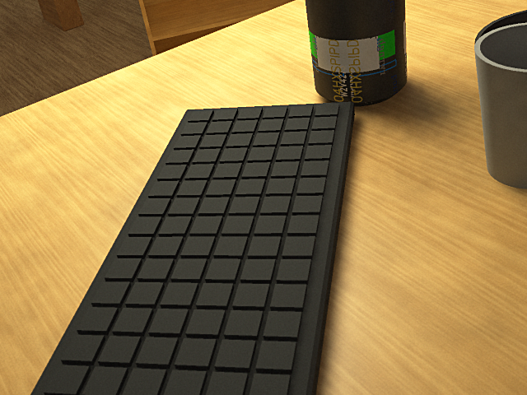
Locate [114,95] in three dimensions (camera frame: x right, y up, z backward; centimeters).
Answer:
(-13.1, 9.0, -59.6)

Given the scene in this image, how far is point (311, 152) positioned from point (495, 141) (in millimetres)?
113

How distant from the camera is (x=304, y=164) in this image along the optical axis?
0.428 meters

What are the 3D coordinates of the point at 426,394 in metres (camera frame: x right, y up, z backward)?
(0.071, -0.086, -0.293)

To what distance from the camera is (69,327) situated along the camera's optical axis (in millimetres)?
341

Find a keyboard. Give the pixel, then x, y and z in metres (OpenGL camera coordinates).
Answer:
(218,262), at (-0.024, -0.035, -0.360)

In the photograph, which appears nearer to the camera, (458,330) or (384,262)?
(458,330)

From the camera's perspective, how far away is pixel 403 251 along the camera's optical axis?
372 millimetres

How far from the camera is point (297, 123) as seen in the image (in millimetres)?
472

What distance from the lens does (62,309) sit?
0.374 metres

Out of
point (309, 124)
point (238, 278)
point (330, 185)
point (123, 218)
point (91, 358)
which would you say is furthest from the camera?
point (309, 124)

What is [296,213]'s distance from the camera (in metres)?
0.388

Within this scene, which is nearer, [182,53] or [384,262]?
[384,262]

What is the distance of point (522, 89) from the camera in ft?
1.172

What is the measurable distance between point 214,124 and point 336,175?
115 mm

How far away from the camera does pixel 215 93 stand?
0.570 m

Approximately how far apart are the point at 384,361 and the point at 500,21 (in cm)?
33.0

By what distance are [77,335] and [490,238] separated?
0.735 feet
